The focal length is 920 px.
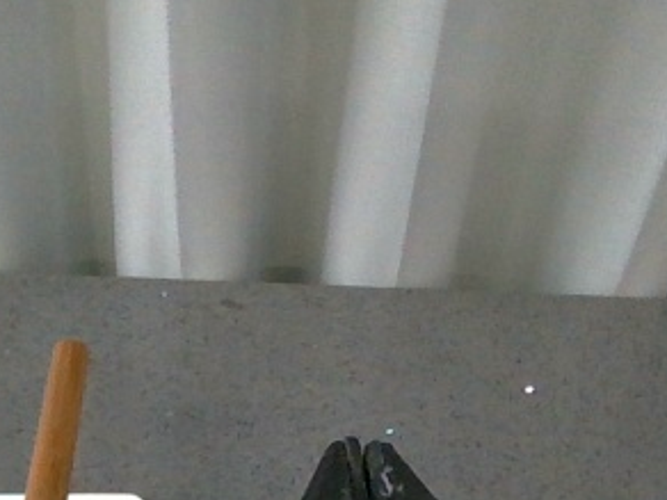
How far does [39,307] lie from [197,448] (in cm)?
16.4

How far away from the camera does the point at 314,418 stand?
50.4 cm

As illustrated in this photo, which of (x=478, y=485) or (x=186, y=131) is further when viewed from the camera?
(x=186, y=131)

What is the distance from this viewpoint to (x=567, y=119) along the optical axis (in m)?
0.59

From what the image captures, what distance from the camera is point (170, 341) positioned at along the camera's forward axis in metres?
0.55

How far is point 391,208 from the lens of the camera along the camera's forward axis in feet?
1.91

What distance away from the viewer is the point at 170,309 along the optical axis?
57.8 centimetres

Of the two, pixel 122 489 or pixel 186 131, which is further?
pixel 186 131

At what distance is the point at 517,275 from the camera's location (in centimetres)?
65.6

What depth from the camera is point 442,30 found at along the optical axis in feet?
1.68

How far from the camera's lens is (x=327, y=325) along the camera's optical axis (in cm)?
58.0

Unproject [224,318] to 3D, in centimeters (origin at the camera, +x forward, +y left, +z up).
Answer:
(57.6, 6.9, -4.4)

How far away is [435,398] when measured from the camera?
53.1 centimetres

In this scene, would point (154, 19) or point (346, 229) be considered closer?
point (154, 19)

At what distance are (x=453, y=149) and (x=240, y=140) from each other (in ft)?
0.43

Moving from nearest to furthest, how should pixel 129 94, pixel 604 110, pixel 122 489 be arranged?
pixel 122 489, pixel 129 94, pixel 604 110

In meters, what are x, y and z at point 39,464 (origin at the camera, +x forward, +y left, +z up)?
(0.299, 0.099, -0.073)

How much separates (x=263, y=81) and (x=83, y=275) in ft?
0.60

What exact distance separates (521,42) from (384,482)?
49.8cm

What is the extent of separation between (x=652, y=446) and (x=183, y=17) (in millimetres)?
350

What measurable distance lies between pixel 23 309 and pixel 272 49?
225 mm

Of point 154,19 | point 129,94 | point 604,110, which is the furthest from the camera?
point 604,110

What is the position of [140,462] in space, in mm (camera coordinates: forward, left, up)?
(461, 100, -110)
